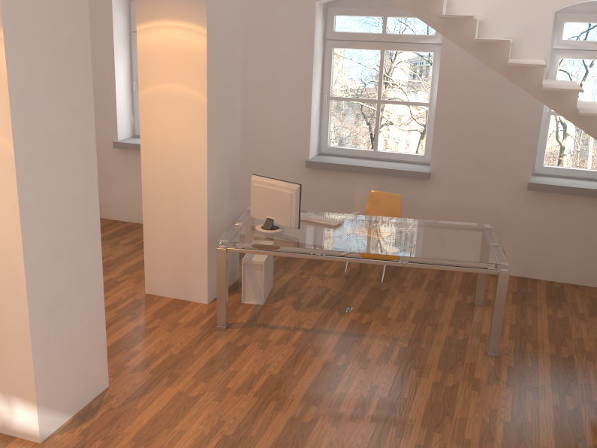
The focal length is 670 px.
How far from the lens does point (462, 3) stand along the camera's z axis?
6.39 meters

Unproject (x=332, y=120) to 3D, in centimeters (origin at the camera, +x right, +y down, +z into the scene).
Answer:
(47, -143, 925)

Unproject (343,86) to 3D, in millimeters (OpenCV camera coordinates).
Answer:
(611, -1870, 9078)

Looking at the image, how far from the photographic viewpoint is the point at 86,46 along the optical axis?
12.6 ft

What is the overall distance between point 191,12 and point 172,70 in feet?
1.59

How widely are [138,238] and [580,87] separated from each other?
15.8 feet

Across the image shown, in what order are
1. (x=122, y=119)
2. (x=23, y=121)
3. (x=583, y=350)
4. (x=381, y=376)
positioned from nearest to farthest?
(x=23, y=121) → (x=381, y=376) → (x=583, y=350) → (x=122, y=119)

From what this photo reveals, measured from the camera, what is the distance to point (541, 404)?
450 centimetres

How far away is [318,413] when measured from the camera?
4.28 metres

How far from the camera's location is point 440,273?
22.5ft

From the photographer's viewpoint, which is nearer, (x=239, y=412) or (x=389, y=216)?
(x=239, y=412)

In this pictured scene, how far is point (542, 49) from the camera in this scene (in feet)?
20.6

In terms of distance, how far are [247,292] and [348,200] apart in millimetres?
1869

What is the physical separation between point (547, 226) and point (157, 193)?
12.6ft

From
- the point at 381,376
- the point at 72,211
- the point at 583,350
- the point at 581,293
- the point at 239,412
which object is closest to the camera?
the point at 72,211

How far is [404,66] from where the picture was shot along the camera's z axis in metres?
8.76

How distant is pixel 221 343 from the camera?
5.17 meters

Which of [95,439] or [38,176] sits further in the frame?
[95,439]

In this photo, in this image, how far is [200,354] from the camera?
16.4ft

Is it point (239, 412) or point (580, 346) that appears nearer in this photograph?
point (239, 412)

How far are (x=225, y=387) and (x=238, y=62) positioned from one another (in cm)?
288

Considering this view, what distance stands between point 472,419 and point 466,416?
0.05 meters

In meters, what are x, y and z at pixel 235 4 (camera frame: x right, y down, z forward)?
(-0.54, -1.86, 5.69)
